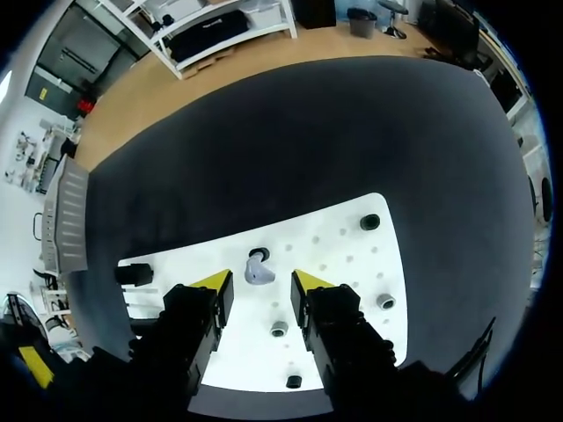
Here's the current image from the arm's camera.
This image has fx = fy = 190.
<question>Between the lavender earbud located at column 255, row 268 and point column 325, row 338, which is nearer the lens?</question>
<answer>point column 325, row 338</answer>
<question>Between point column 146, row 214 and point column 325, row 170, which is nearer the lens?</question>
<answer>point column 325, row 170</answer>
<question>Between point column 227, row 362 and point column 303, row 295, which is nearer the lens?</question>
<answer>point column 303, row 295</answer>
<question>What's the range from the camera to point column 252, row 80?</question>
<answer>approx. 7.0 in</answer>
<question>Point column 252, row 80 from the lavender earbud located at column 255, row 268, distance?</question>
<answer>approx. 7.6 in</answer>
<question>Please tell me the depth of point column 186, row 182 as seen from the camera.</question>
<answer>approx. 6.8 in</answer>
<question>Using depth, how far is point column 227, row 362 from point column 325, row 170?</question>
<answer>approx. 7.6 in</answer>
